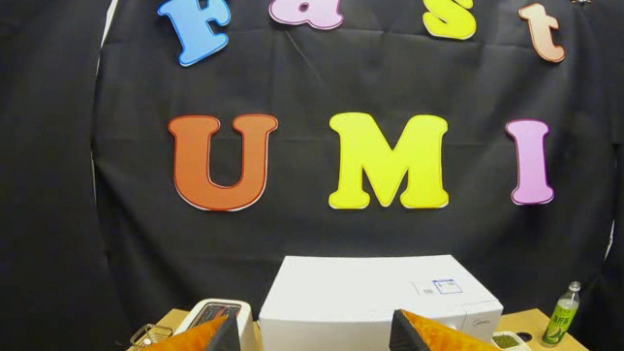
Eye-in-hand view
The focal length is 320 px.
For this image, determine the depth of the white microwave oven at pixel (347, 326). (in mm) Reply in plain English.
391mm or so.
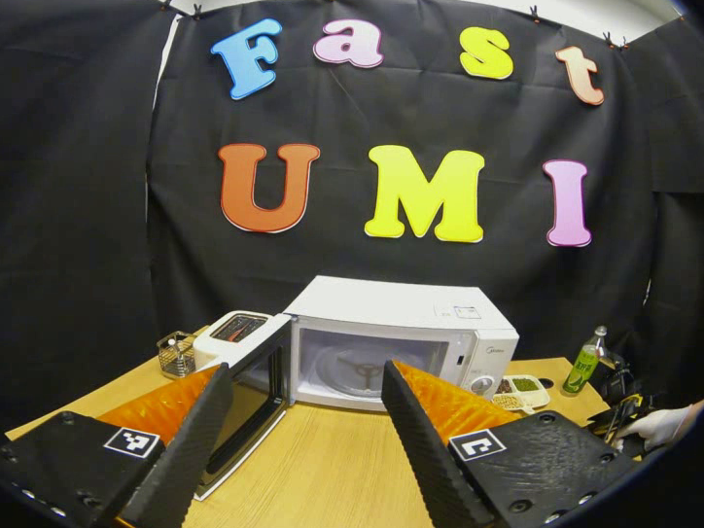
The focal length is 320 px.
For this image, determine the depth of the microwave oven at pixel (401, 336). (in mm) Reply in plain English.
478mm or so.
